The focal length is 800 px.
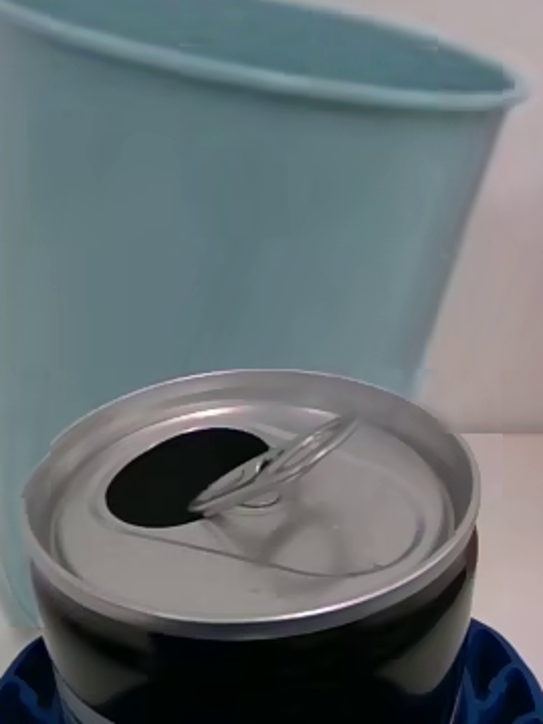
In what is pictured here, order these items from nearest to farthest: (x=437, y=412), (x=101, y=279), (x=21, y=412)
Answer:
(x=101, y=279) → (x=21, y=412) → (x=437, y=412)

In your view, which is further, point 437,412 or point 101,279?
point 437,412

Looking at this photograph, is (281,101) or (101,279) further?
(101,279)

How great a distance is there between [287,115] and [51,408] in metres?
0.113

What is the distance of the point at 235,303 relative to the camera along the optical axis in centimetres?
20.2

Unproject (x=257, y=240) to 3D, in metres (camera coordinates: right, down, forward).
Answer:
(-0.003, -0.029, 0.192)

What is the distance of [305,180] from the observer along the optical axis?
0.184m

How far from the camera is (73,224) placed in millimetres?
199

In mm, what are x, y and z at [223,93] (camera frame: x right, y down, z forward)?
(-10, -58, 171)

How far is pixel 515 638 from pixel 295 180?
0.250m

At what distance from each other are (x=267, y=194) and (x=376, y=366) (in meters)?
0.071

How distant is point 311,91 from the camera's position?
171 millimetres

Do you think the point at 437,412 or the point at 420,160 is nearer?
the point at 420,160

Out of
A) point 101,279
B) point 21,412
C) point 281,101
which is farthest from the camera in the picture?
point 21,412

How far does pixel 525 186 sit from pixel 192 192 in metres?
0.267

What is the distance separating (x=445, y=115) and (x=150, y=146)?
0.069 metres

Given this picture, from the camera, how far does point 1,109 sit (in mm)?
200

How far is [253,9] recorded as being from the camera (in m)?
0.307

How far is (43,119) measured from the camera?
0.189 m

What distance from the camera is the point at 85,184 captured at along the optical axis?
0.192m

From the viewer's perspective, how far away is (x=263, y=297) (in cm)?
20.2

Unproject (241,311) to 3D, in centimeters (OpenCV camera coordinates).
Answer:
(-0.8, -1.3, 20.4)
